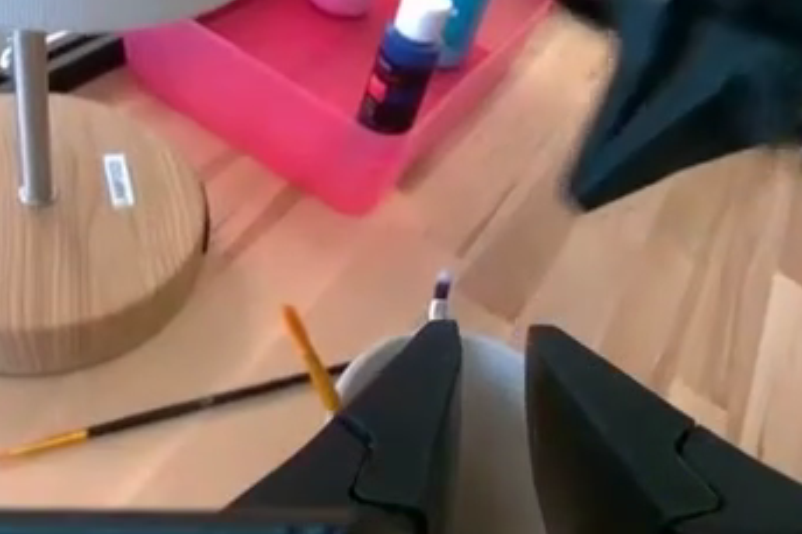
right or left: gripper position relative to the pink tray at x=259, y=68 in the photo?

Right.

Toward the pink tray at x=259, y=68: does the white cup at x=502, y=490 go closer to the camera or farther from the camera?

Farther.

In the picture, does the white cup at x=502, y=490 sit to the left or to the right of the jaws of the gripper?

Right.

